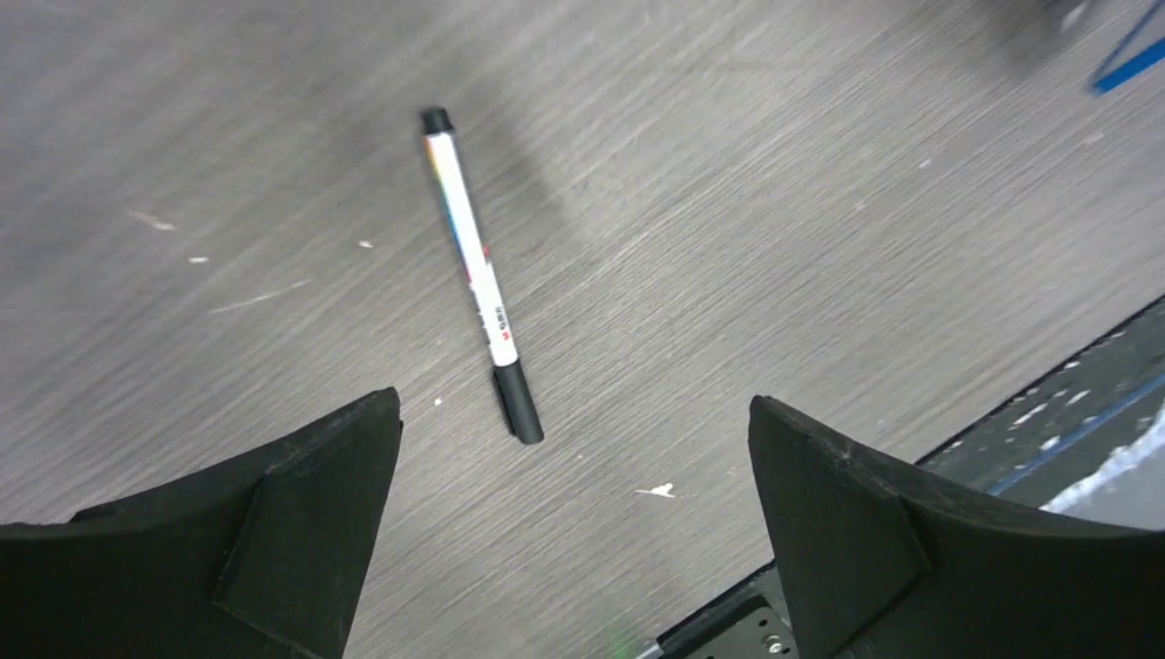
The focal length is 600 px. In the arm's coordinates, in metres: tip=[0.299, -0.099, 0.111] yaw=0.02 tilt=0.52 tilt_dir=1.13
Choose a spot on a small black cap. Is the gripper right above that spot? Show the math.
Small black cap: pixel (434, 117)
Spot straight below the gripper: (513, 280)
Offset right in the picture: about -0.026 m
Offset up in the picture: about 0.064 m
Picture right, in the arm's axes = (cos(yaw), sin(yaw)) = (cos(0.02), sin(0.02)) = (1.000, 0.020)
Picture up, in the arm's axes = (-sin(yaw), cos(yaw)) = (-0.020, 1.000)
Move = offset right * picture right + offset up * picture up = -0.026 * (1.000, 0.020) + 0.064 * (-0.020, 1.000) = (-0.027, 0.063) m
Target = tip + move = (0.299, -0.099) + (-0.027, 0.063) = (0.272, -0.036) m
Length of the move = sqrt((-0.027)^2 + 0.063^2) = 0.069 m
Lined up (within 0.02 m)? 0.069 >= 0.02, so no
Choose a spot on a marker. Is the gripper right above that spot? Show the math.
Marker: pixel (511, 385)
Spot straight below the gripper: (513, 280)
Offset right in the picture: about -0.004 m
Offset up in the picture: about -0.044 m
Picture right, in the arm's axes = (cos(yaw), sin(yaw)) = (cos(0.02), sin(0.02)) = (1.000, 0.020)
Picture up, in the arm's axes = (-sin(yaw), cos(yaw)) = (-0.020, 1.000)
Move = offset right * picture right + offset up * picture up = -0.004 * (1.000, 0.020) + (-0.044) * (-0.020, 1.000) = (-0.003, -0.044) m
Target = tip + move = (0.299, -0.099) + (-0.003, -0.044) = (0.296, -0.143) m
Length of the move = sqrt((-0.003)^2 + (-0.044)^2) = 0.044 m
Lined up (within 0.02 m)? 0.044 >= 0.02, so no
